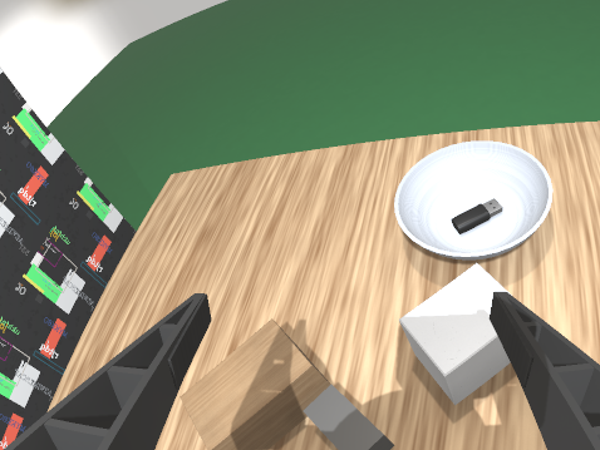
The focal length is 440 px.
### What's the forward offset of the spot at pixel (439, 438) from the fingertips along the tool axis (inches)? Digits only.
2.2

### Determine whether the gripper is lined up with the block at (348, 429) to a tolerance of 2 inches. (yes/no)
no

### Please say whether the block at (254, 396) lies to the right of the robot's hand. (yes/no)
no

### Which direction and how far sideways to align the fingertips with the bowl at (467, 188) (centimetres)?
right by 9.7

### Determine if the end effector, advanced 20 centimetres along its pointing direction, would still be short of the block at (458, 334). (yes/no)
no

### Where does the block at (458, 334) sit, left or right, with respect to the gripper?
right

